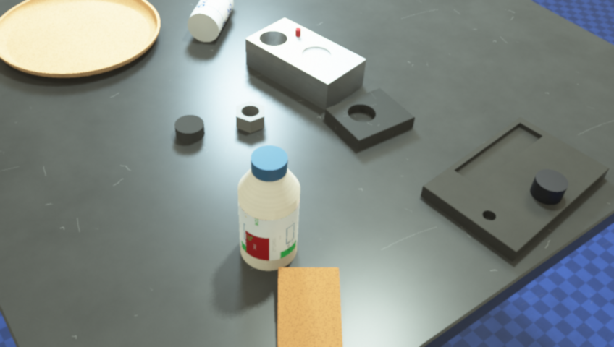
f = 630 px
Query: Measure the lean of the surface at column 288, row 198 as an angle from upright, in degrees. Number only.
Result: 31
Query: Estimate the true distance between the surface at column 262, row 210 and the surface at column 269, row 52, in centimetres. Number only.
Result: 29.9
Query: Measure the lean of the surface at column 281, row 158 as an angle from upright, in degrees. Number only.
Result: 90
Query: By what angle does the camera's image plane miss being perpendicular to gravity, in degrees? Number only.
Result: 46
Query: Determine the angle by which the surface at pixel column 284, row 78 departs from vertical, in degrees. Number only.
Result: 0
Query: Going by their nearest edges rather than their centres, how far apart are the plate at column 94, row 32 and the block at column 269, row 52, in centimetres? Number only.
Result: 12.1
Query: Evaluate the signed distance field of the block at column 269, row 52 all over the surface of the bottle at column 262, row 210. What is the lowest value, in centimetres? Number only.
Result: 19.0
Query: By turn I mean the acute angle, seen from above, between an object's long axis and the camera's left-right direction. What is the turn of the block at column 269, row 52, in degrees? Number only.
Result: 41
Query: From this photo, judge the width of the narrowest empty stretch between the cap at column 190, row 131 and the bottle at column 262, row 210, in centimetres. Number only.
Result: 14.2
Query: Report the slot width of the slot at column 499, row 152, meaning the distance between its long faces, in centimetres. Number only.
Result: 3.0
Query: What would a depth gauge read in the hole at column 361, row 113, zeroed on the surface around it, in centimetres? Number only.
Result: 1.2
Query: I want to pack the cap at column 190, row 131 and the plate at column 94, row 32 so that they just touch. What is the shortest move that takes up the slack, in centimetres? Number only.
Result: 13.0
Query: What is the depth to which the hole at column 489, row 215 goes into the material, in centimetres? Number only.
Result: 0.9
